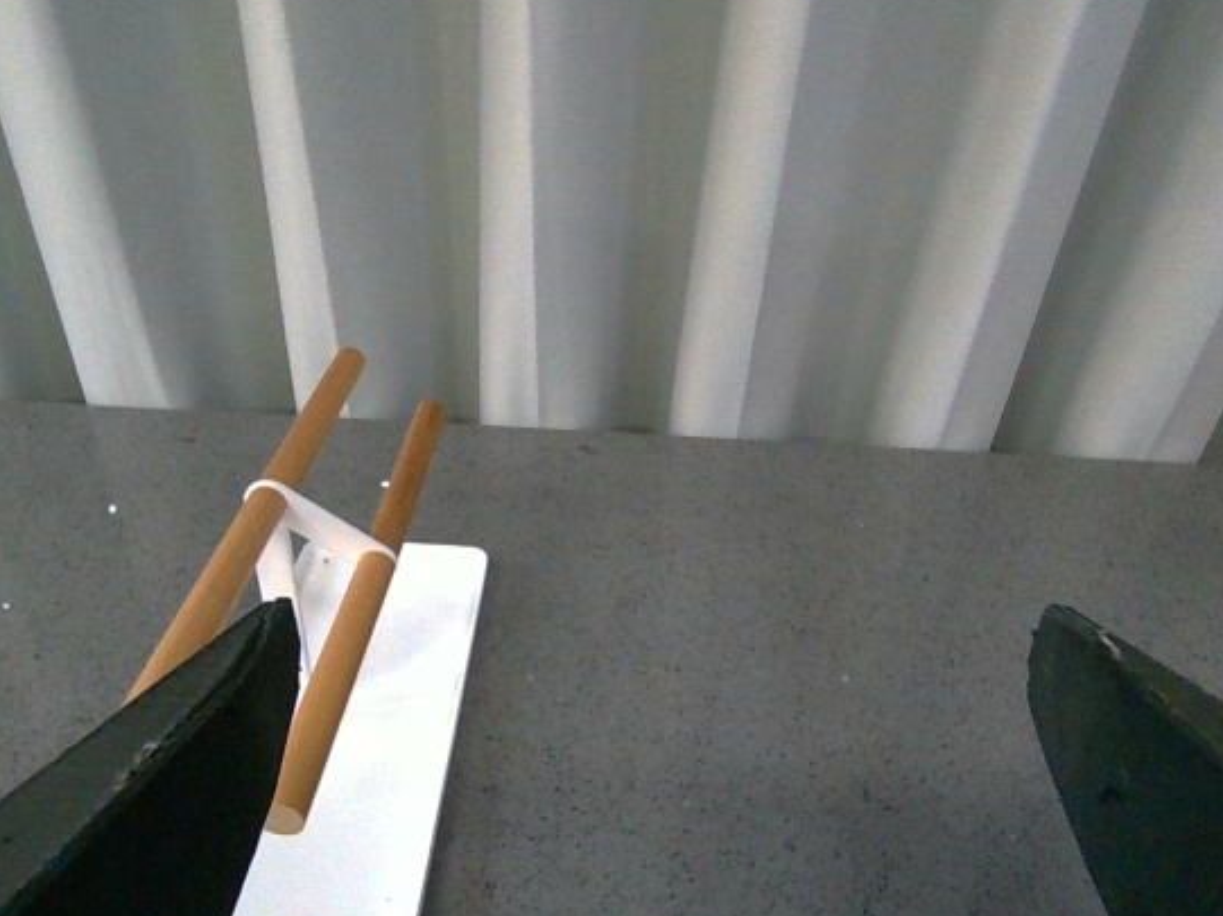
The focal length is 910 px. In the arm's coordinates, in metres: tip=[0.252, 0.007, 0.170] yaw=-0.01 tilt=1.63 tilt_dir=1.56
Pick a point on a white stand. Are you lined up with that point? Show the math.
White stand: pixel (331, 899)
Going straight down, the gripper lands: below the image
Gap right in the image ≈ -0.100 m
Gap up in the image ≈ 0.161 m
Image right, in the arm's axes = (cos(yaw), sin(yaw)) = (cos(-0.01), sin(-0.01)) = (1.000, -0.010)
Image up, in the arm's axes = (-sin(yaw), cos(yaw)) = (0.010, 1.000)
Move = gap right × image right + gap up × image up = -0.100 × (1.000, -0.010) + 0.161 × (0.010, 1.000) = (-0.098, 0.162) m
Goal = tip + move = (0.252, 0.007) + (-0.098, 0.162) = (0.154, 0.169) m
Distance to move = √((-0.098)² + 0.162²) = 0.189 m
Lined up (within 0.02 m)? 0.189 ≥ 0.02, so no
